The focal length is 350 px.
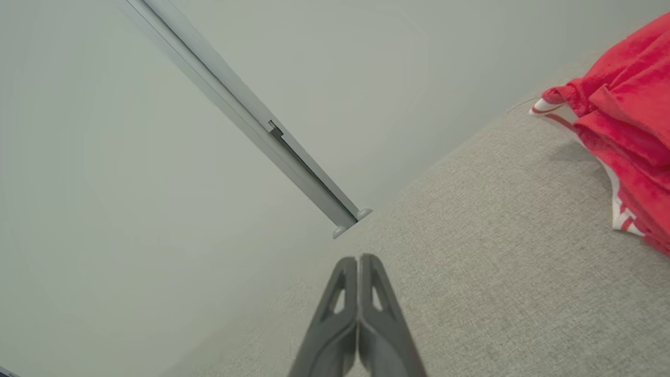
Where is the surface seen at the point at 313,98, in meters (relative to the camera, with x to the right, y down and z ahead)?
(-0.040, -0.163, 0.677)

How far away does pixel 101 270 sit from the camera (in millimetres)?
809

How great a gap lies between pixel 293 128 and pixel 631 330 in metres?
0.62

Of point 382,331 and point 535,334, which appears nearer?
point 382,331

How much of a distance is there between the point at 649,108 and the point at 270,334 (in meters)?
0.34

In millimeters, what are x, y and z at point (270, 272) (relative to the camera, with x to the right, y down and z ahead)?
(-151, 195, 813)

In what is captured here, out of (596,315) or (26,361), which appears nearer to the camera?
(596,315)

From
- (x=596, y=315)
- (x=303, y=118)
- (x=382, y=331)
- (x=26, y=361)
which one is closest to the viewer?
(x=382, y=331)

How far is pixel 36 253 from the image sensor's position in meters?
0.79

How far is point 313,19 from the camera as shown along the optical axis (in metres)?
0.63

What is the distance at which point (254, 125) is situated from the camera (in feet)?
2.29

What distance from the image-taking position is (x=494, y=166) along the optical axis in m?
0.31

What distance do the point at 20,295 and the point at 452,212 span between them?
103.7cm

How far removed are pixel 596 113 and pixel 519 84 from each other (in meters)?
0.52

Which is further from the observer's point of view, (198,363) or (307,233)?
(307,233)

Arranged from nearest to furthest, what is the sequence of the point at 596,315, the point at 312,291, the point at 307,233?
the point at 596,315 < the point at 312,291 < the point at 307,233

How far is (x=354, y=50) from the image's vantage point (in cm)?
64.6

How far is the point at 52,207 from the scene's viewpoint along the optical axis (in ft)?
2.47

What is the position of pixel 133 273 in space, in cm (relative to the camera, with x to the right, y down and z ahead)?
(-46.6, 19.5, 81.3)

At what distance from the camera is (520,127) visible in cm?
34.3

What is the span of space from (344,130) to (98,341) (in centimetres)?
83.1

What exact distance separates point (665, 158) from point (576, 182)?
0.08 meters

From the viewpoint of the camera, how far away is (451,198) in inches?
12.60
